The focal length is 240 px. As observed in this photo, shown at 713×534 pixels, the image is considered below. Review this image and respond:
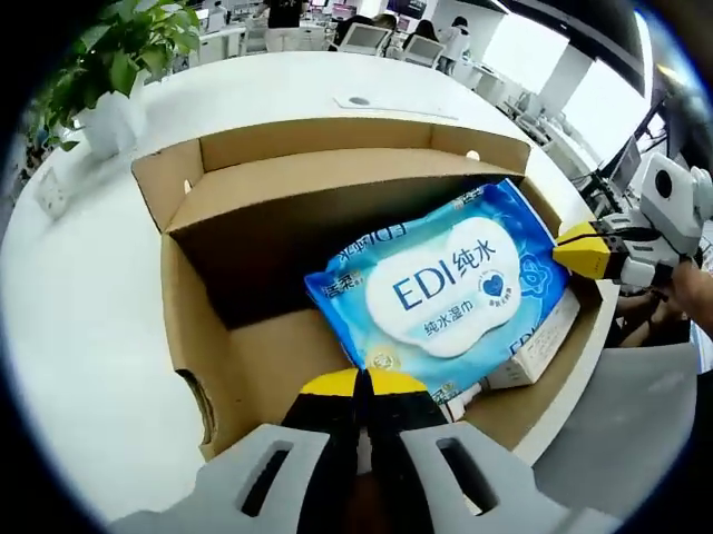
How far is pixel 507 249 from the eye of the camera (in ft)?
0.46

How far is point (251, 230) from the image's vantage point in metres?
0.11

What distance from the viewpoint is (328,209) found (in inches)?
4.83

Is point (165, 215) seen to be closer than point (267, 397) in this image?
Yes

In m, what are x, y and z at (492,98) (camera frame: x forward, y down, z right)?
(3.220, -3.257, 2.500)

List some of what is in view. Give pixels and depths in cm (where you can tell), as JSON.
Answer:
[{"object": "open cardboard shoe box", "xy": [212, 323], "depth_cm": 10.6}, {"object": "white round table", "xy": [78, 323]}]

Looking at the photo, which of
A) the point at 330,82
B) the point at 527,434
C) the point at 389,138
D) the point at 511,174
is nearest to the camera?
the point at 527,434

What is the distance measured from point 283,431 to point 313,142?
0.25 m

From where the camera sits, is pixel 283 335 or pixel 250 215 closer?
pixel 250 215

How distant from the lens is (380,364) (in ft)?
0.39

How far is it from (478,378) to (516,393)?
3.8 cm

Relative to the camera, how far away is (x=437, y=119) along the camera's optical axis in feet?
1.33

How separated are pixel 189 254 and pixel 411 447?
123mm

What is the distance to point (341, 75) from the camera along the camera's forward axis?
1.480ft

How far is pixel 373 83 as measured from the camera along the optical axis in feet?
1.48

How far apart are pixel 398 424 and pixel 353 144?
10.53 inches

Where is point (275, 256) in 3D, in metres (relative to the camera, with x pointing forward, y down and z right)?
(0.129, -0.005, -0.051)

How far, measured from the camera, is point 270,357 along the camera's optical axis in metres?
0.14
